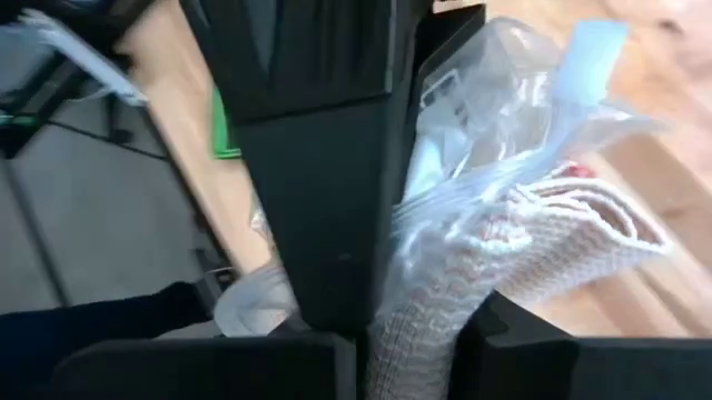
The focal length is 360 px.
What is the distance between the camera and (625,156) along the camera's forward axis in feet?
1.102

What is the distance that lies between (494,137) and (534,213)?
0.025 m

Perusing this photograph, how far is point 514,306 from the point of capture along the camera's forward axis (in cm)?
6.9

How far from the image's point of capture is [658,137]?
32.9cm

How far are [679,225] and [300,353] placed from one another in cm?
40.7

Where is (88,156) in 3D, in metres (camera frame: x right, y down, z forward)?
(-1.312, -0.219, 1.709)

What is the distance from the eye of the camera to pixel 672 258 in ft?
1.048

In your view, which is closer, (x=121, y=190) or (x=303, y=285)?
(x=303, y=285)

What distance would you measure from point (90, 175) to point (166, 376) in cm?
209.7

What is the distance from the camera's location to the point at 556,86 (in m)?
0.100

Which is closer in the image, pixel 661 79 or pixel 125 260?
pixel 661 79

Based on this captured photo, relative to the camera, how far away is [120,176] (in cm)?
162.9

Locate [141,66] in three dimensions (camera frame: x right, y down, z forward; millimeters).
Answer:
(-341, -211, 553)

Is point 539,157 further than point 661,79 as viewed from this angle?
No

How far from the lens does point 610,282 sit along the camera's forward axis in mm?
333

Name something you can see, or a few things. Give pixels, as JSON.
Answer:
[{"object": "bandage", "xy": [523, 256]}]

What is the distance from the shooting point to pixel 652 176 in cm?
32.8
